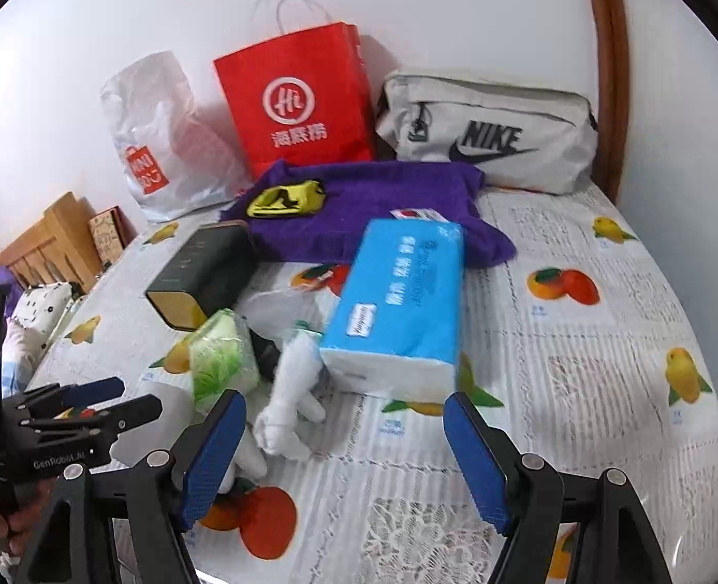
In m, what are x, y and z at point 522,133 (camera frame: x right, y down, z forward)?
(0.239, -0.234, 0.381)

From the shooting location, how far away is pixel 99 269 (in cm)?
81.1

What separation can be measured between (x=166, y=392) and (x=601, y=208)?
593 mm

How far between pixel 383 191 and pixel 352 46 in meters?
0.255

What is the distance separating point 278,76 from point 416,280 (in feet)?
1.394

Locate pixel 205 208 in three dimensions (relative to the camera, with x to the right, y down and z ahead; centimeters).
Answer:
(-29.7, -16.7, 55.8)

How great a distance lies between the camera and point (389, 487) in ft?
0.575

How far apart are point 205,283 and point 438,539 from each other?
28.7 centimetres

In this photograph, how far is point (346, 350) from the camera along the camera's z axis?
0.196 m

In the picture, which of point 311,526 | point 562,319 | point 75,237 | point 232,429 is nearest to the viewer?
point 232,429

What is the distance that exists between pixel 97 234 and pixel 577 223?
1.220 metres

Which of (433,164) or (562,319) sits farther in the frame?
(433,164)

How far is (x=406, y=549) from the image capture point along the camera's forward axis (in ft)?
0.465

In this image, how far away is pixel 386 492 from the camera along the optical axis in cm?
17.3

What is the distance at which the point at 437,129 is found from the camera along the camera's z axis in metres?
0.422

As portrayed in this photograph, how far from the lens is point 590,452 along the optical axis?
0.518 feet

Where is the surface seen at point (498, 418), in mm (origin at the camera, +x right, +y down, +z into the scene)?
(99, 87, 195)

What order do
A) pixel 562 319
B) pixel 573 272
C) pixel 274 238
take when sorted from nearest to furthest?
pixel 562 319, pixel 573 272, pixel 274 238

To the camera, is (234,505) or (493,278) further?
(493,278)

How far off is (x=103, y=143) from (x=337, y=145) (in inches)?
27.69

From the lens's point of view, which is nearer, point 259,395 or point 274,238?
point 259,395

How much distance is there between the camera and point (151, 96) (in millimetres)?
373

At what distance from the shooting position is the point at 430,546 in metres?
0.141
